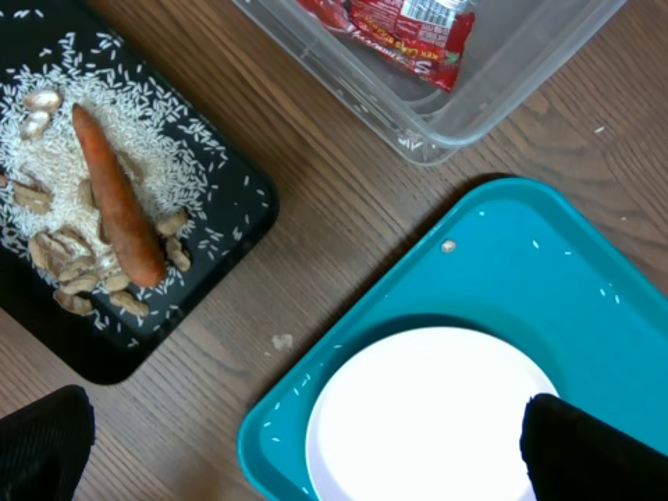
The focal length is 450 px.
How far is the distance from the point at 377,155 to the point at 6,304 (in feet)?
0.91

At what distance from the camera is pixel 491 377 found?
1.083ft

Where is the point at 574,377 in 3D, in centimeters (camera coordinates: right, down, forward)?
(17.6, 9.4, 33.9)

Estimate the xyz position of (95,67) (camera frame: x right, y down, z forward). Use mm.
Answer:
(-161, -123, 295)

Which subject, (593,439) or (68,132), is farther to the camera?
(68,132)

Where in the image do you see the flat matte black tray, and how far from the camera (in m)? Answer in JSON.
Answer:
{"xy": [227, 221], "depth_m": 0.316}

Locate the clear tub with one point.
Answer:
[473, 96]

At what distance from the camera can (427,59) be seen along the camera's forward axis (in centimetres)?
27.7

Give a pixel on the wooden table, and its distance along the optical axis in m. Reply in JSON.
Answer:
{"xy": [322, 238], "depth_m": 0.322}

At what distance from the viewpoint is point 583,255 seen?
32.1cm

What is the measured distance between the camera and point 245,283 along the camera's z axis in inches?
12.85

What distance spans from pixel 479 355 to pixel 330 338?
106mm

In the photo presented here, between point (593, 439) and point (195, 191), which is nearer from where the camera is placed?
point (593, 439)

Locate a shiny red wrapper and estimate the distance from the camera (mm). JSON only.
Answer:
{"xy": [398, 25], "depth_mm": 276}

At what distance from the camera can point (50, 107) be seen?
297 millimetres

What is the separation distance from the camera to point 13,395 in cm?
34.1

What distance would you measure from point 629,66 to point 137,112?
1.078ft

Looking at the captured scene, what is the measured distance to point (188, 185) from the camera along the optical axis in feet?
1.02

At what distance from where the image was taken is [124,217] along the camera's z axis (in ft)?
0.96

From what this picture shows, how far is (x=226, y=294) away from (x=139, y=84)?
0.16 meters

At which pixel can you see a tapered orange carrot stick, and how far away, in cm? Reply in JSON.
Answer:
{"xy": [118, 195], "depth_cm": 29.4}
